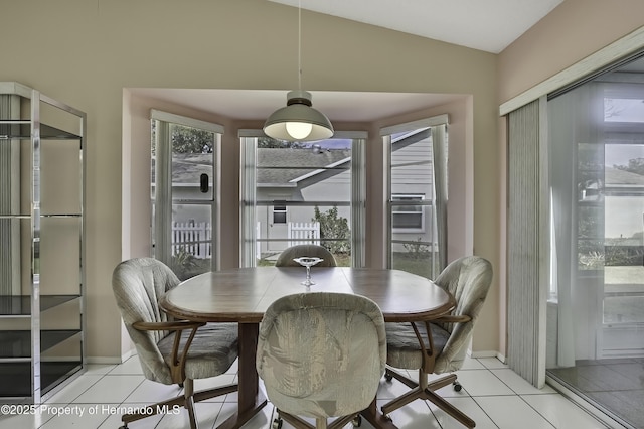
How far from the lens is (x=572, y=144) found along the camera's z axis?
7.62 feet

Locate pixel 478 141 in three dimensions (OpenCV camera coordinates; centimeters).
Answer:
(141, -66, 293)

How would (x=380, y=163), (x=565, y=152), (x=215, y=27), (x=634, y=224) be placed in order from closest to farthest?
(x=634, y=224)
(x=565, y=152)
(x=215, y=27)
(x=380, y=163)

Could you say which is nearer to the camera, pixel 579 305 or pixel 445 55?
pixel 579 305

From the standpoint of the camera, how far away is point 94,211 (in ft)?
9.21

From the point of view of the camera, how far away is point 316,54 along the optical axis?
2.89 m

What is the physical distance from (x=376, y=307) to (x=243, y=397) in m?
1.22

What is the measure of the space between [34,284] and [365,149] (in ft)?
10.4

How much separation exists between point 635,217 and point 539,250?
0.60m

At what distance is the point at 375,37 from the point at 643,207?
2.32 m

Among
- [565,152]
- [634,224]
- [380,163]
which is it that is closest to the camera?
[634,224]

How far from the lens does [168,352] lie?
1.84 m

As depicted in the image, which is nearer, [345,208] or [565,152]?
[565,152]

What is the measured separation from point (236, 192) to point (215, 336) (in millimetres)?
2009

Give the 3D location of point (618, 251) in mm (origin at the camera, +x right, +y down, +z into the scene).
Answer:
(1863, 231, 2041)

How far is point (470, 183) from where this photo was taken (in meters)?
2.97

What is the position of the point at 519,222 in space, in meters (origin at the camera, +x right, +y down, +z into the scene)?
(1.61, 0.06, 2.65)

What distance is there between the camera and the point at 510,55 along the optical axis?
2756 mm

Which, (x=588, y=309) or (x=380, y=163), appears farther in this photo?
(x=380, y=163)

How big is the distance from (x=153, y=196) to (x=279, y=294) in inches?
77.4

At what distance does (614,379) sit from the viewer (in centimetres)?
208

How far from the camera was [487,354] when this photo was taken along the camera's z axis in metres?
2.96

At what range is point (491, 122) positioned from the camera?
294cm
